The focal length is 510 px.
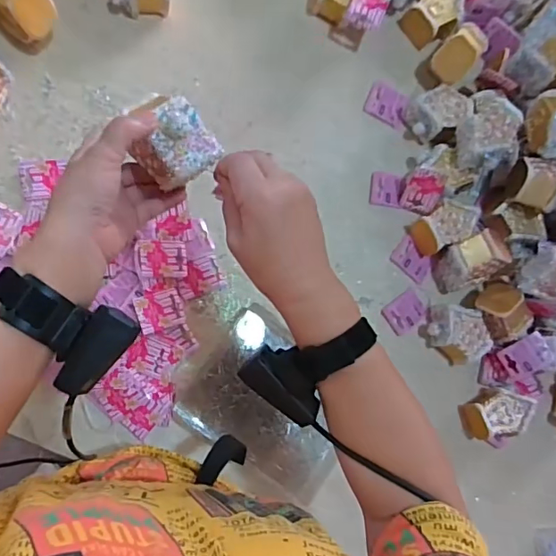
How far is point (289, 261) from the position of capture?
1.228 ft

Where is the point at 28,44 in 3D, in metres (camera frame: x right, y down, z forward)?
(-0.310, -0.282, 0.653)

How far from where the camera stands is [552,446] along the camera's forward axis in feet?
2.43

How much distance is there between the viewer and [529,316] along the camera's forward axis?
701 mm

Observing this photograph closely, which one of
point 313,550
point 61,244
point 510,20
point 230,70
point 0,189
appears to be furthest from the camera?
point 510,20

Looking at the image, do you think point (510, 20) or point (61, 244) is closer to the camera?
point (61, 244)

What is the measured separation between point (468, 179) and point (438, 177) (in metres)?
0.05

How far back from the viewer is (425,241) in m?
0.72

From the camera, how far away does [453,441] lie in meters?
0.73

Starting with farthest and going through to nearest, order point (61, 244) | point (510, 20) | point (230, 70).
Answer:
1. point (510, 20)
2. point (230, 70)
3. point (61, 244)

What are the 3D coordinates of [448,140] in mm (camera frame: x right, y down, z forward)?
(227, -178, 745)

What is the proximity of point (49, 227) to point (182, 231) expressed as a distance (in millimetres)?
314

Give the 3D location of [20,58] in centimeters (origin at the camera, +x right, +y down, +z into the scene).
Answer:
(-32.4, -26.9, 66.1)

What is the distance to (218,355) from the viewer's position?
0.65 meters

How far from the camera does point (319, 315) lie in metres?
0.39

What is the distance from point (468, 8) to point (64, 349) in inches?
28.96

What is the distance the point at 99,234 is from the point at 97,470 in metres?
0.24

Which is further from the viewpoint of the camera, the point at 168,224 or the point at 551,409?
the point at 551,409

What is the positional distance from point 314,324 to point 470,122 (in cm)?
44.3

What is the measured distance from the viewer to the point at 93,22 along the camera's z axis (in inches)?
26.90

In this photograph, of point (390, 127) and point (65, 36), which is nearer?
point (65, 36)

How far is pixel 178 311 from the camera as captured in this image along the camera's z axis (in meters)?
0.63

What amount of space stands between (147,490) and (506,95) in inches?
27.30
